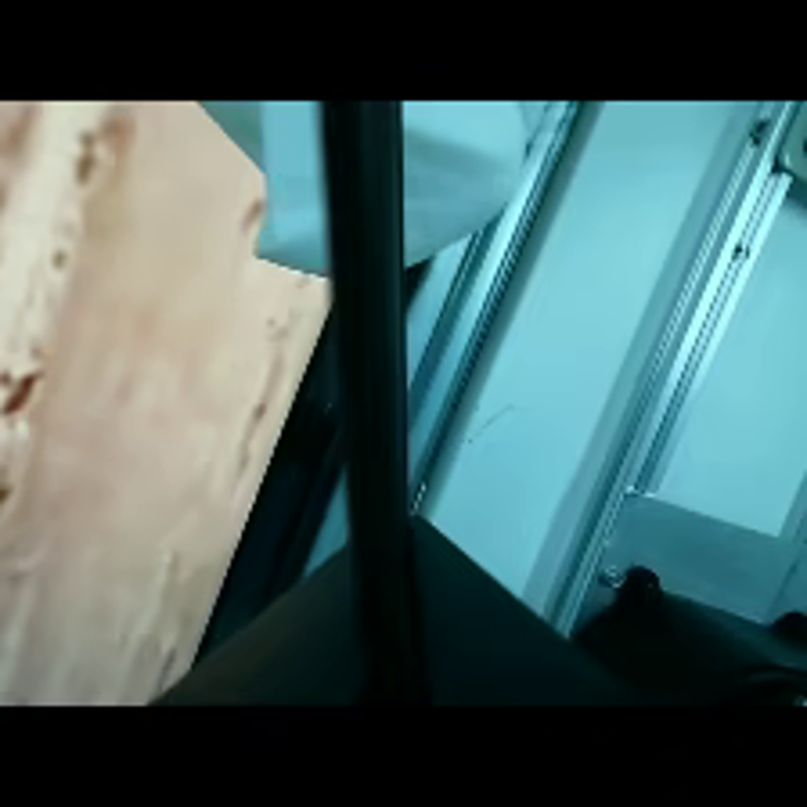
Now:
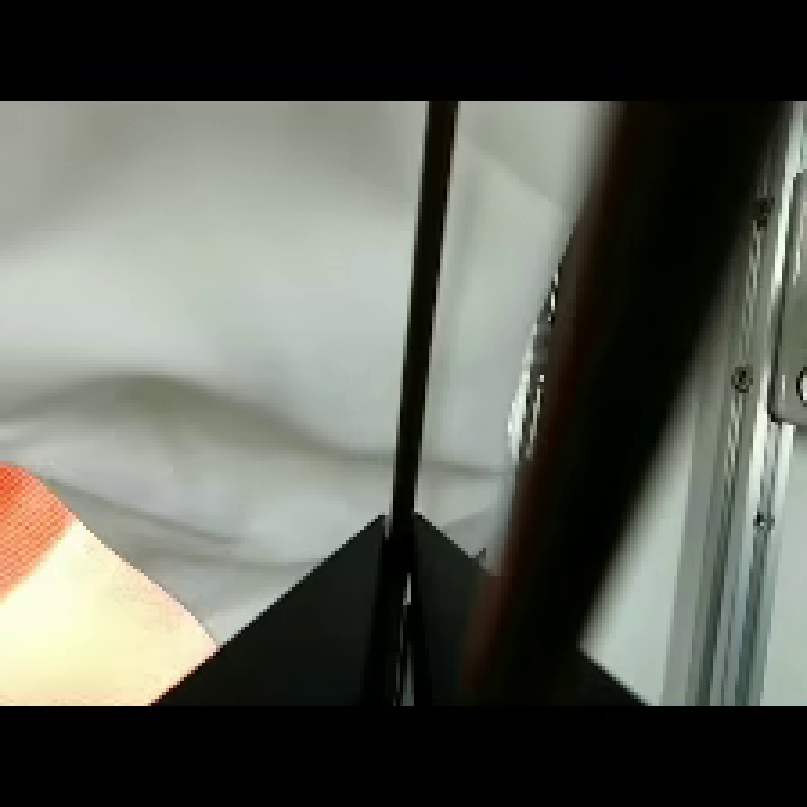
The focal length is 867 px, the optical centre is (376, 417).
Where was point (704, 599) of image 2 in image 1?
[673, 306]
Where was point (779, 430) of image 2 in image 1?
[778, 178]
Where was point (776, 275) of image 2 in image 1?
out of view
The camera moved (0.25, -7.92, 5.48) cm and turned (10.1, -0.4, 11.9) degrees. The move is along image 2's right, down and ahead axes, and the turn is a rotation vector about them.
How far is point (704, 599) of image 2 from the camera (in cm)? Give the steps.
Same point in image 1: (673, 306)
Lens distortion: small
With the camera's turn undone = (673, 306) rotated by (-10.1, 0.4, -11.9) degrees = (663, 399)
Shift in y = 399 - 599 = -200 px
Pixels from centre = 399 - 417 = -18 px
Depth = (focal length · move down - pixels from centre · move ahead) / shift = (867 · (-7.92) - (-18) · 5.48) / (-200) = (-6866.64 - (-98.64)) / (-200) = -6768 / (-200) = 33.8 cm
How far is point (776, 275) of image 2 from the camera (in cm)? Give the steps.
Same point in image 1: out of view, so can't triangulate
Depth by eye ≈ 34.0 cm
